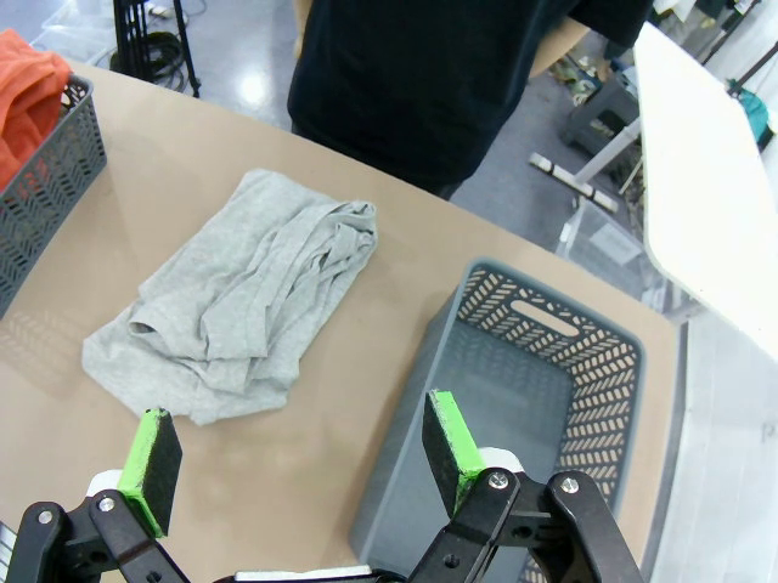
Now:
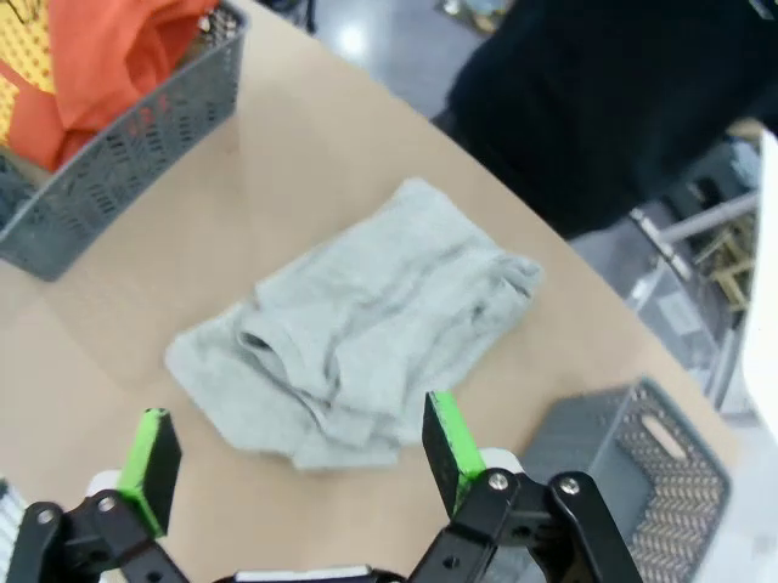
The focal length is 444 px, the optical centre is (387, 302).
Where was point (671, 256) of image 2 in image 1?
[592, 193]
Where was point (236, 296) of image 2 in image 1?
[129, 302]
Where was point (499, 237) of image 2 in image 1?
[341, 196]
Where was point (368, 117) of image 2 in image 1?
[211, 135]
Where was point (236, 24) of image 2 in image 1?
[84, 92]
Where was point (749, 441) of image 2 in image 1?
[726, 341]
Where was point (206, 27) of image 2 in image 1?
[66, 101]
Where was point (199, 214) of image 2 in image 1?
[91, 248]
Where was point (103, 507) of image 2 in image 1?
on the gripper
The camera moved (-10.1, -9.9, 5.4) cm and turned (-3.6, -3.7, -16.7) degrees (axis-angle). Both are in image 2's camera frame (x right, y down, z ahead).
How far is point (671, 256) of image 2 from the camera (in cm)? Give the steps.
Match in image 1: (592, 193)
Lens distortion: too large to triangulate
Estimated depth ≈ 175.5 cm
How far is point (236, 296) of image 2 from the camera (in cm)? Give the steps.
Match in image 1: (129, 302)
Lens distortion: too large to triangulate
Estimated depth ≈ 38.8 cm
